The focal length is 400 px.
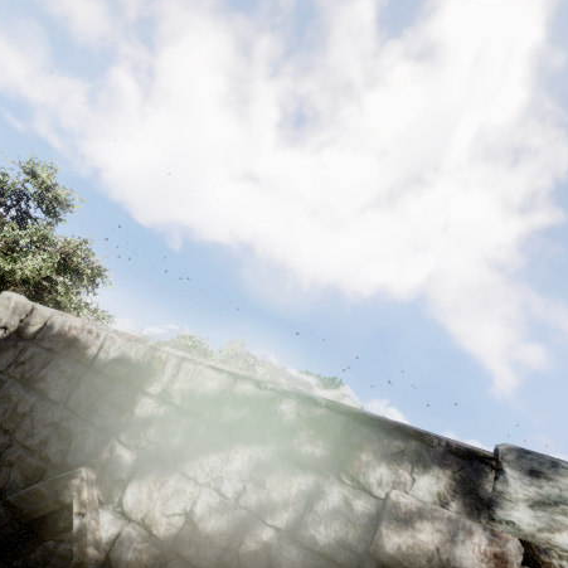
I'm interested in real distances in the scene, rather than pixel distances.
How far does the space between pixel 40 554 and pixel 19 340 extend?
3.56 meters

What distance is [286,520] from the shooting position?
236cm

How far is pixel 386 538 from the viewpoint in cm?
210

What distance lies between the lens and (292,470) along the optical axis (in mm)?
2546

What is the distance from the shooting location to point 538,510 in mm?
2042

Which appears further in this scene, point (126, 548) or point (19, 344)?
point (19, 344)

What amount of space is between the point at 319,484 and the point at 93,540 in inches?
62.7

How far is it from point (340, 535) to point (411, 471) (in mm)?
560

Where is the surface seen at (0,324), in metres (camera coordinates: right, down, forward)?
(-3.33, 0.50, 4.58)

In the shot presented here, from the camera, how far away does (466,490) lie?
2205 millimetres

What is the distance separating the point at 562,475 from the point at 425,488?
2.29ft

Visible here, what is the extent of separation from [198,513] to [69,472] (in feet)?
3.72

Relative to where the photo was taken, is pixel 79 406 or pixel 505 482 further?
pixel 79 406

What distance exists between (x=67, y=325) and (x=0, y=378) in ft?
2.73

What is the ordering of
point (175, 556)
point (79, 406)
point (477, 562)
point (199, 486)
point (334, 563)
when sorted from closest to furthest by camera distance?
point (477, 562) < point (334, 563) < point (175, 556) < point (199, 486) < point (79, 406)

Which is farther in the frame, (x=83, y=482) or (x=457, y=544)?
(x=83, y=482)

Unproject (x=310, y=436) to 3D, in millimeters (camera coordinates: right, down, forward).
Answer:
(177, 1049, 2662)

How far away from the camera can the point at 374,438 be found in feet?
8.30

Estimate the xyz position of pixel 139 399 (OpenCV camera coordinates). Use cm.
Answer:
(-123, 99, 328)

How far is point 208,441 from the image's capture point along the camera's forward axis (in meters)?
2.85

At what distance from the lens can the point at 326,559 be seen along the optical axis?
217cm

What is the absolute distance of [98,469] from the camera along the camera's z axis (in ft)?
9.72

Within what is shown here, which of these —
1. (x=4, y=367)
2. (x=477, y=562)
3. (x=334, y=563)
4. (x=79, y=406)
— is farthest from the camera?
(x=4, y=367)
